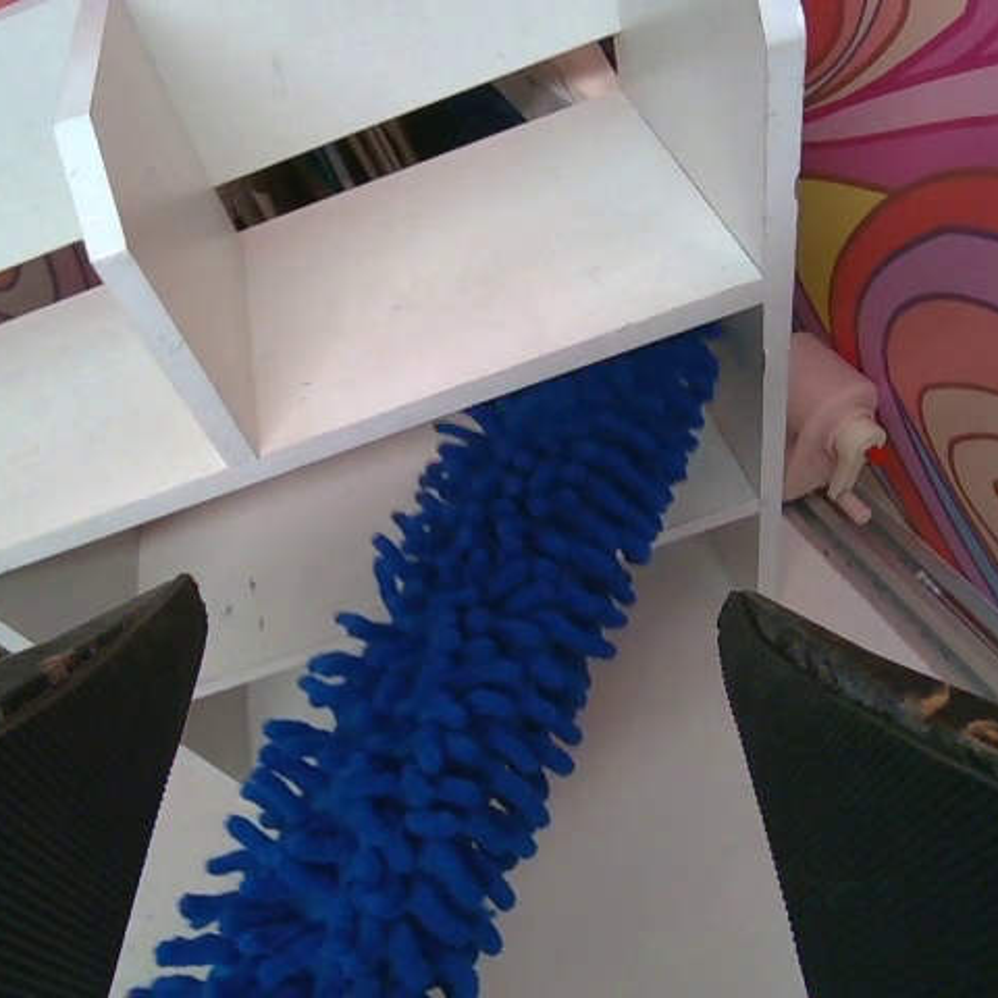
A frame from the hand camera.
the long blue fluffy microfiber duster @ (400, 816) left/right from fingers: 19 millimeters left
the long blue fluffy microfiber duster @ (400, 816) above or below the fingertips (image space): below
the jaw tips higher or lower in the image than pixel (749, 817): higher
